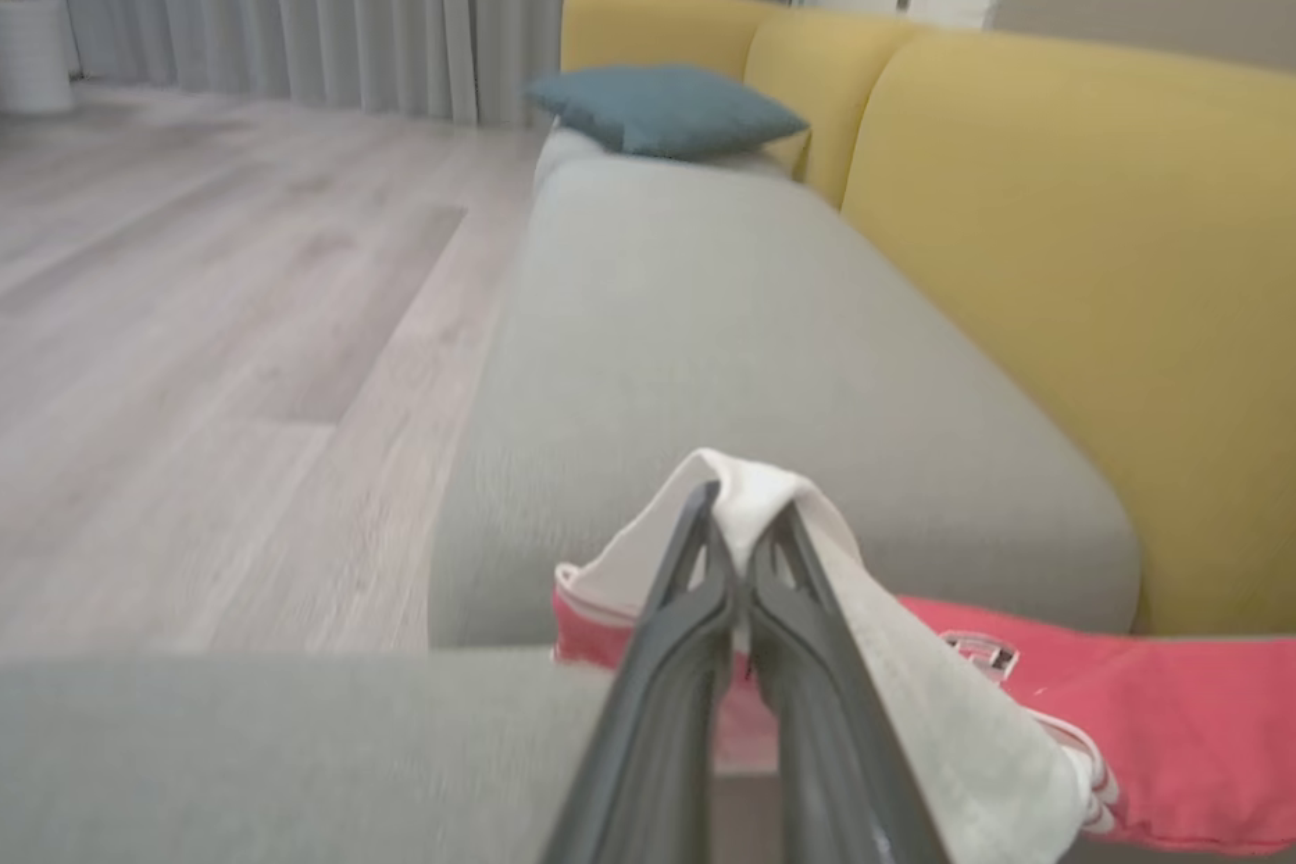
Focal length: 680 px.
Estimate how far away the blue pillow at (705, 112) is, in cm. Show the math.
Actual size ≈ 53.5 cm
Endpoints: (550, 112), (791, 112)
Apparent size = 791 - 550 = 241 px
Depth = focal length × actual size / apparent size = 680 × 53.5 / 241 = 151.0 cm
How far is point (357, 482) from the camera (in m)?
0.948
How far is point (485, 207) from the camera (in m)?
2.092
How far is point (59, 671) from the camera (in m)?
0.289
